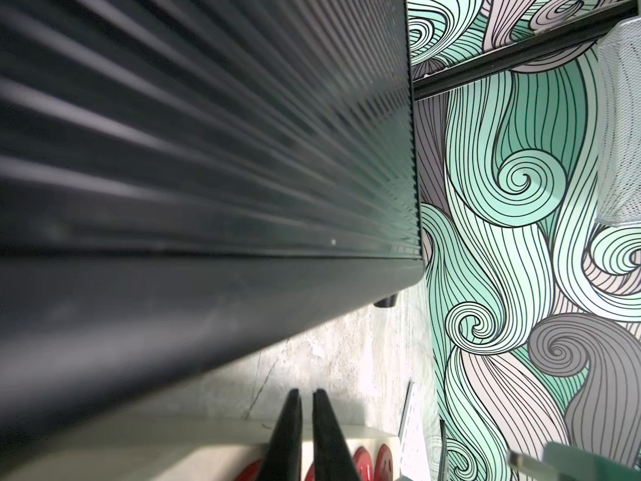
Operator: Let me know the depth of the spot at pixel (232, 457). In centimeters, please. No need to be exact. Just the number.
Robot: 7
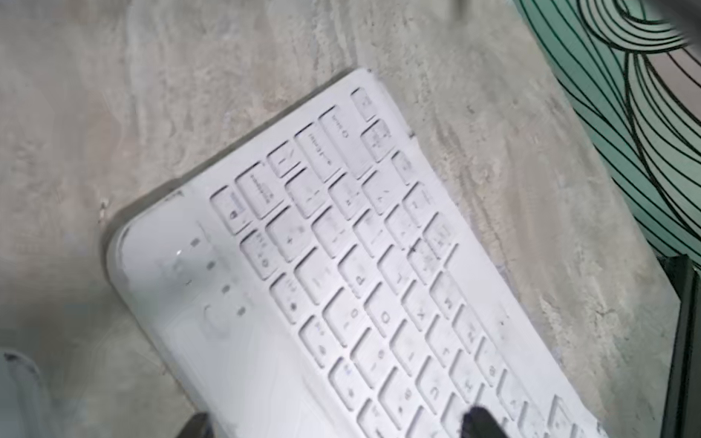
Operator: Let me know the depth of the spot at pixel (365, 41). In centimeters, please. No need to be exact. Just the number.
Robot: 25
